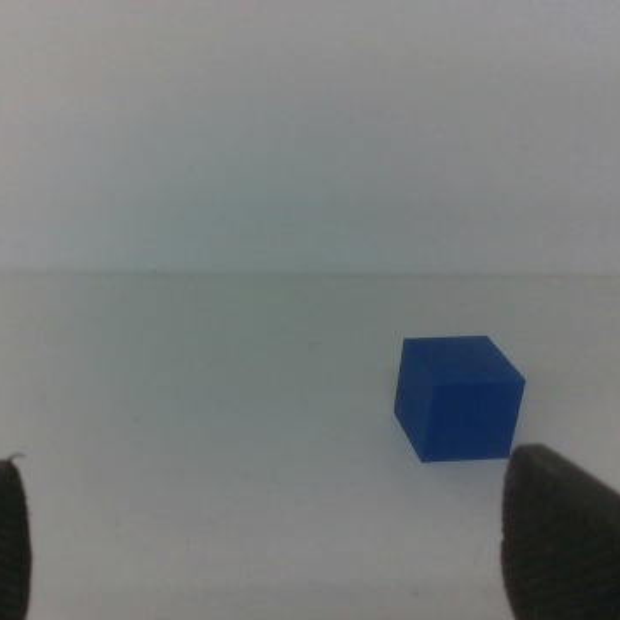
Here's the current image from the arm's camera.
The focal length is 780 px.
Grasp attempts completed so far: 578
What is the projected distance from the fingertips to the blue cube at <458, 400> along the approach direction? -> roughly 26.9 centimetres
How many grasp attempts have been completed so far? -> 578 grasp attempts
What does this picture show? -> A blue cube rests on a plain pale surface in front of a pale wall, with dark gripper fingers at the lower left and right edges.
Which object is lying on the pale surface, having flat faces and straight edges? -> A blue cube
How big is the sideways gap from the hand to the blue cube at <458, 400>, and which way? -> right 11.3 centimetres
